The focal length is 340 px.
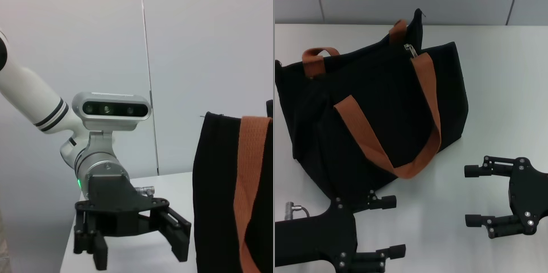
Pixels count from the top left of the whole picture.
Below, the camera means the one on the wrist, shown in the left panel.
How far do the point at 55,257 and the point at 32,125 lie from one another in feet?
1.125

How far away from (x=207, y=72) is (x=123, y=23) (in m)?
0.228

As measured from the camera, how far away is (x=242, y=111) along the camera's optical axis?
2.768 ft

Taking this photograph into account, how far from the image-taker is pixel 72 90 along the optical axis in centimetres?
81.1

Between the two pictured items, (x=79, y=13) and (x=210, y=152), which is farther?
(x=79, y=13)

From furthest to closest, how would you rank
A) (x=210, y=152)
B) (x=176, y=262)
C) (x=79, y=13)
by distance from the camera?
(x=79, y=13) > (x=176, y=262) > (x=210, y=152)

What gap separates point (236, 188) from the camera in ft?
1.002

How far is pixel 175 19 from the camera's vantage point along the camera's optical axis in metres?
0.797

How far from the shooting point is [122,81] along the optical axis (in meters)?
0.814

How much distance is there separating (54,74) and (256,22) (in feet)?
1.587

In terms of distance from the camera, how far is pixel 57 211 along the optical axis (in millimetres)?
859

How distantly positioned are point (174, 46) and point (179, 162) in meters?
0.280

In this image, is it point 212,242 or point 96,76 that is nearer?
point 212,242

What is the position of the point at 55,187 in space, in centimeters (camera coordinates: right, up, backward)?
(-19.8, -12.5, -84.8)

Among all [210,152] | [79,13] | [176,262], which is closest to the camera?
[210,152]

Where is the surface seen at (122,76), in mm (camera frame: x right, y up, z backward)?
(-34, 142, -812)

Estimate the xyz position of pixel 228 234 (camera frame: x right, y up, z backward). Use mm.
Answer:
(85, -91, -318)

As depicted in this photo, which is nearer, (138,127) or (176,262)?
(176,262)

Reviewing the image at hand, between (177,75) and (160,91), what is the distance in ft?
0.184

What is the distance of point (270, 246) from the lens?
0.279 metres

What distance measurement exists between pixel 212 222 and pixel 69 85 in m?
0.567

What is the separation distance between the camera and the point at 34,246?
87.2 cm

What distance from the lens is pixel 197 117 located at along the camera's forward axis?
84.0 centimetres
